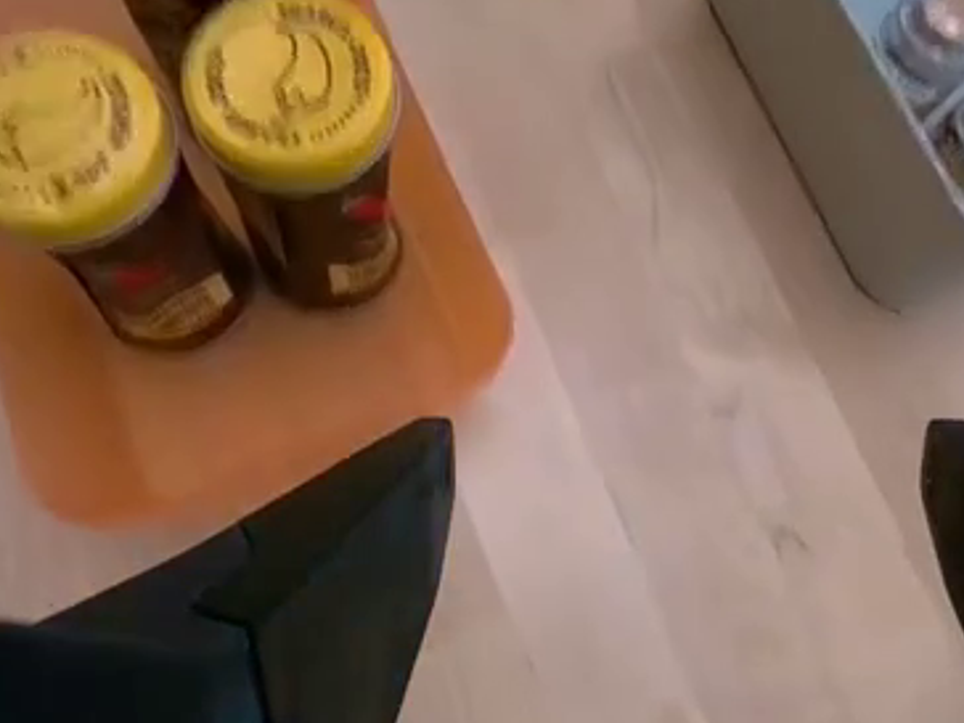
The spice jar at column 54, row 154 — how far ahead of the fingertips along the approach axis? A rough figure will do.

about 4 in

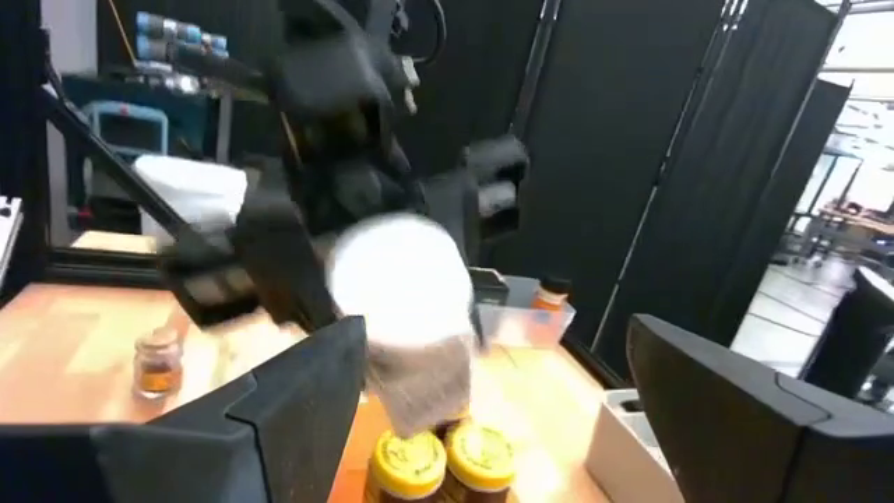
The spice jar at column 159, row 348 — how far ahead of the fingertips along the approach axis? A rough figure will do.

about 10 in

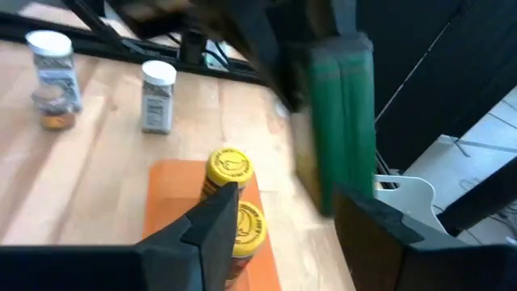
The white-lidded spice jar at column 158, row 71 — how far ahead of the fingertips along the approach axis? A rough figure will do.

about 11 in

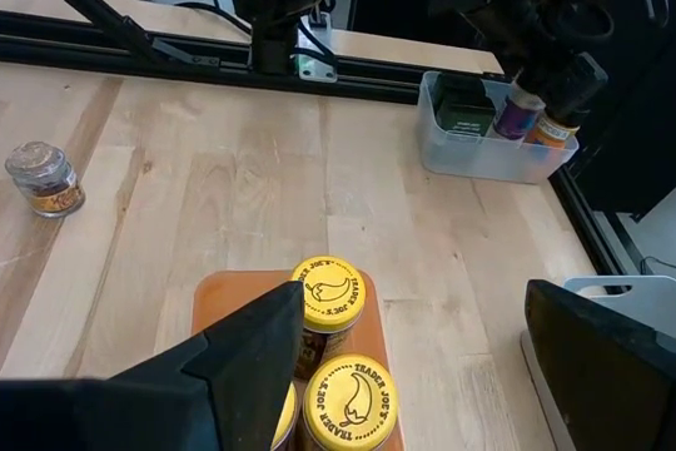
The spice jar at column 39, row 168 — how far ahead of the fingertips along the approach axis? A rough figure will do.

about 9 in

